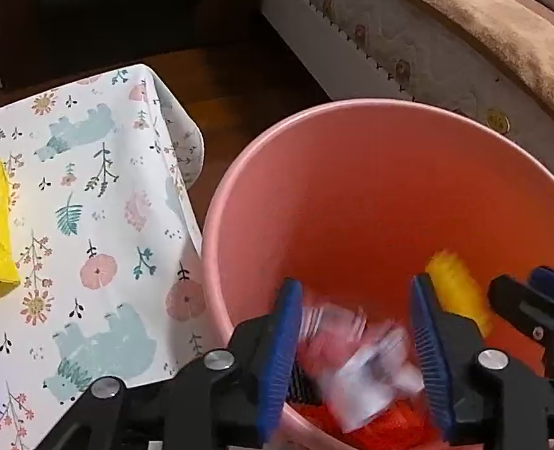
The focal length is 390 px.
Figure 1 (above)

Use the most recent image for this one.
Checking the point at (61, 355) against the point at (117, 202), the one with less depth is the point at (61, 355).
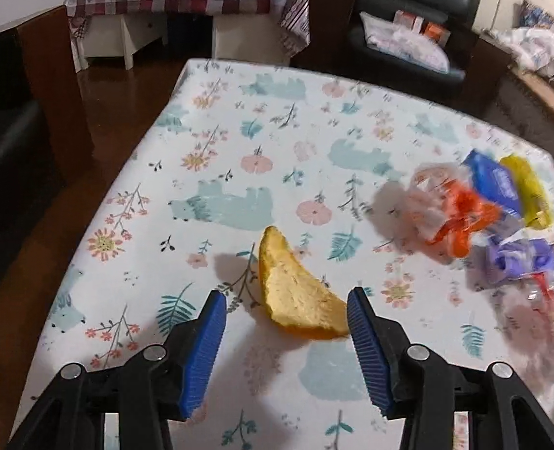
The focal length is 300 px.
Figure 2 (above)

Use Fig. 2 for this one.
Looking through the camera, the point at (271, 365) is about 13.1 centimeters away.
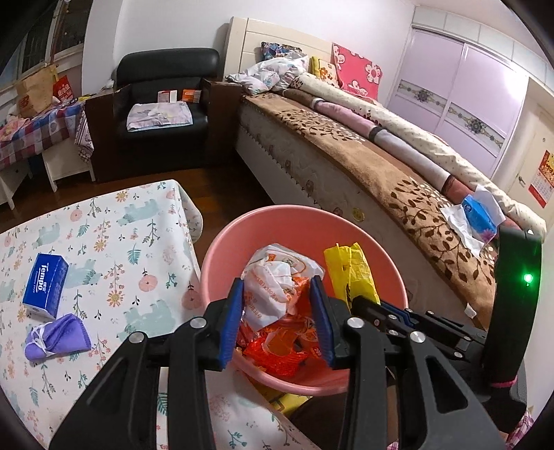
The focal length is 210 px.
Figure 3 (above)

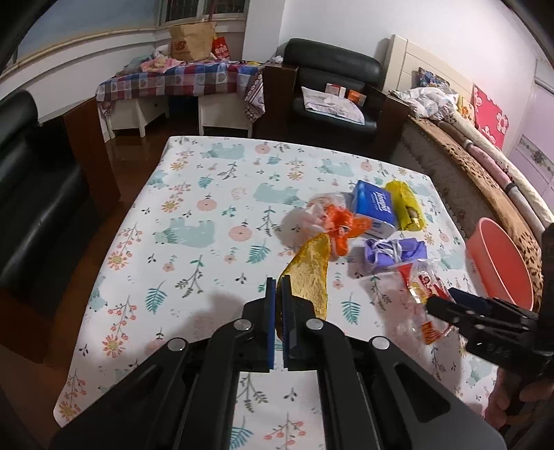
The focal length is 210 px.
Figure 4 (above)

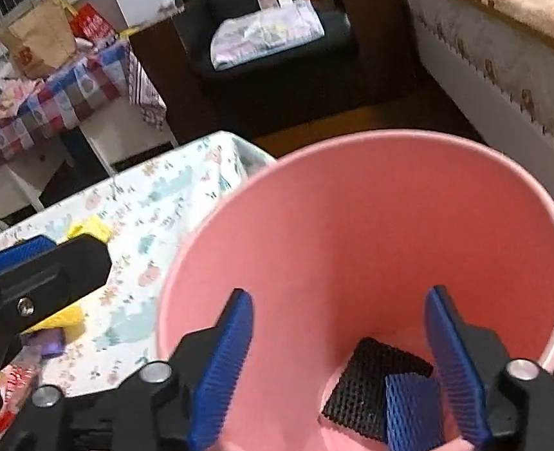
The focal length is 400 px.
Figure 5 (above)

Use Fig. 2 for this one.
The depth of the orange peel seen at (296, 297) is 14.1 centimeters.
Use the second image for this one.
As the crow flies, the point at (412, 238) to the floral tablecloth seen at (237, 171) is 13.2 centimeters.
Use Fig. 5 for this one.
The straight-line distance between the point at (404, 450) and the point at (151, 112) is 132.0 centimeters.
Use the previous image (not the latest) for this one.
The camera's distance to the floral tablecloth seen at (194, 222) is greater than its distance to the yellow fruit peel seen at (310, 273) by 9.3 centimeters.
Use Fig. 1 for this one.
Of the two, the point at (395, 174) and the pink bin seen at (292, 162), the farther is the point at (395, 174).
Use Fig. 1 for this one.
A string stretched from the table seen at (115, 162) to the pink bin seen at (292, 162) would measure 11.6 centimeters.
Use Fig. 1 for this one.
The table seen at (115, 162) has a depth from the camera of 23.6 centimeters.
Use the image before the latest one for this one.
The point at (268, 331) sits 7.6 centimeters from the camera.
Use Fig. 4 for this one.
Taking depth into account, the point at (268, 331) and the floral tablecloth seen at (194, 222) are 17.4 centimeters apart.
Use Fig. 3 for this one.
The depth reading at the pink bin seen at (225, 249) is 21.7 centimeters.
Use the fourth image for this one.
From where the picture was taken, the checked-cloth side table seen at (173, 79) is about 96.7 centimeters away.
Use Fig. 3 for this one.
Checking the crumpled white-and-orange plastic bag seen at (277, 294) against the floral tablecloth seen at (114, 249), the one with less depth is the crumpled white-and-orange plastic bag.
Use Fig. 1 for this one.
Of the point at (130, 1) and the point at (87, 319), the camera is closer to the point at (87, 319).
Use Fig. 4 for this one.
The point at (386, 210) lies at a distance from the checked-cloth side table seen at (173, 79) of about 139.8 centimeters.
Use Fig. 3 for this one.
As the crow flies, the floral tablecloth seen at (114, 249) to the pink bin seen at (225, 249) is 14.7 centimeters.
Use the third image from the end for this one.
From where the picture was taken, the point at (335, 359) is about 6.3 centimeters away.
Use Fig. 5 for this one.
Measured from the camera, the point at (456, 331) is 8.8 centimeters away.
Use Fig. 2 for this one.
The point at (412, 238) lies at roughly 19.1 centimeters from the camera.
